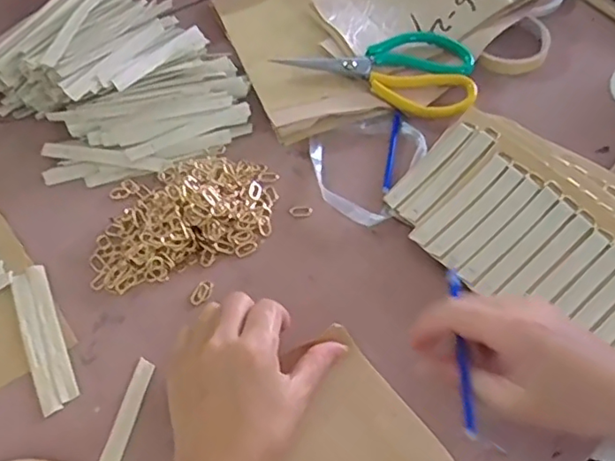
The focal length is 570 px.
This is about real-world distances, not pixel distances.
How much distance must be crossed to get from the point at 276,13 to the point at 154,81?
157mm

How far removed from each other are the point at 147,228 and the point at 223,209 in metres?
0.061

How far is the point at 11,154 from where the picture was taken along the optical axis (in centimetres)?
51.7

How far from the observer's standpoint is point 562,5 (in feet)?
2.063

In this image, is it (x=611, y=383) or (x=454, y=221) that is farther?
(x=454, y=221)

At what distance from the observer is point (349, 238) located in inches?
18.45

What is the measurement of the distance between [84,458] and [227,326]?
0.441 feet

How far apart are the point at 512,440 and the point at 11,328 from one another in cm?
36.4

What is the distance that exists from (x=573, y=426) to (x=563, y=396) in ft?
0.061

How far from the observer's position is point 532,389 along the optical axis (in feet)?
1.032

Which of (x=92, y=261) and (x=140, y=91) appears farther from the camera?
(x=140, y=91)

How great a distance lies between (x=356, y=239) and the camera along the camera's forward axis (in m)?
0.469

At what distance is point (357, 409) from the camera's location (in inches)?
15.46

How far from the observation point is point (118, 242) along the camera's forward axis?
18.30 inches

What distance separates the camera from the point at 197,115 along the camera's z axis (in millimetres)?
525

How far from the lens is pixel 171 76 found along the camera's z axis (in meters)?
0.525

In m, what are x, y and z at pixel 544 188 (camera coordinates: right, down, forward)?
(0.184, -0.033, 0.443)

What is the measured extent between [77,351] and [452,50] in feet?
1.436

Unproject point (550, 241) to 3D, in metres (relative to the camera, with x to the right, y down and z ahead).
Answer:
(0.186, 0.008, 0.435)

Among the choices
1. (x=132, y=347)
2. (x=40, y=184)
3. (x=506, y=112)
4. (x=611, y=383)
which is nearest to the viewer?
(x=611, y=383)

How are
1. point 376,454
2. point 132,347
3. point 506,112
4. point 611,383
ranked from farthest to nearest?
1. point 506,112
2. point 132,347
3. point 376,454
4. point 611,383

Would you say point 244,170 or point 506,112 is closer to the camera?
point 244,170

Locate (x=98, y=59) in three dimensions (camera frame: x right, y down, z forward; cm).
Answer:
(-18.3, -15.0, 50.7)
